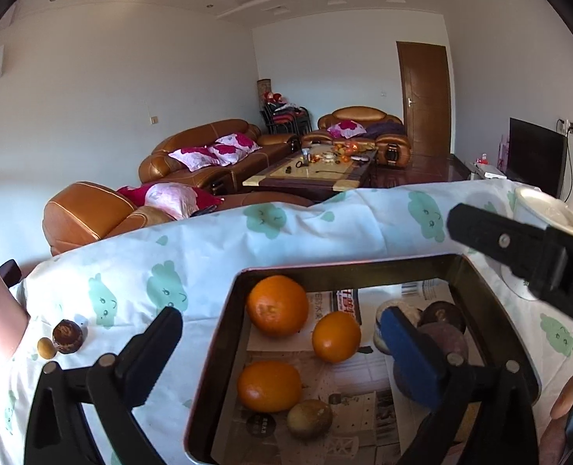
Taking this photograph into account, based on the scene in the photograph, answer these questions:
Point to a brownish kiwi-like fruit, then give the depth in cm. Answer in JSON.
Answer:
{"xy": [310, 419], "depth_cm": 10.1}

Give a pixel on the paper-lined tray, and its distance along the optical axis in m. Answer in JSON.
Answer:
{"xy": [225, 349], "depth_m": 0.144}

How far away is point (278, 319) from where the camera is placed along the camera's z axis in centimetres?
16.1

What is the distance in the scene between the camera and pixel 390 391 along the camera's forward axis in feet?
0.405

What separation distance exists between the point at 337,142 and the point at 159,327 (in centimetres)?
329.1

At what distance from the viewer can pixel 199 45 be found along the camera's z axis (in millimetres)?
2501

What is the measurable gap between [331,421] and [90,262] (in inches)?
11.32

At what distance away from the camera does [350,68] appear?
331.2 cm

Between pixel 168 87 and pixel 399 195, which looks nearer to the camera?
pixel 399 195

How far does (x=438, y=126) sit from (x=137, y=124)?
4503mm

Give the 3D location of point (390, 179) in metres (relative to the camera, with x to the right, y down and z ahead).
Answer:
(1.312, -0.668, 2.751)

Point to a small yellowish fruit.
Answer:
[46,347]

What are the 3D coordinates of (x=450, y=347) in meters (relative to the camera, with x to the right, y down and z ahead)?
(0.092, 0.062, 0.097)

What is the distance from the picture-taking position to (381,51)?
2955 millimetres

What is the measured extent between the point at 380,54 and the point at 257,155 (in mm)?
2910

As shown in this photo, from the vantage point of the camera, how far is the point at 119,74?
1.635 m

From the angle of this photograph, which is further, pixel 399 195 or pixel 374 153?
pixel 374 153

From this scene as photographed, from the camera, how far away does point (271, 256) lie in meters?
0.215

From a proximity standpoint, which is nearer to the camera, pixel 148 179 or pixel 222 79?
pixel 148 179

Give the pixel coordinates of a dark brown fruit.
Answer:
[67, 337]

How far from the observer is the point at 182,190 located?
4.087 feet
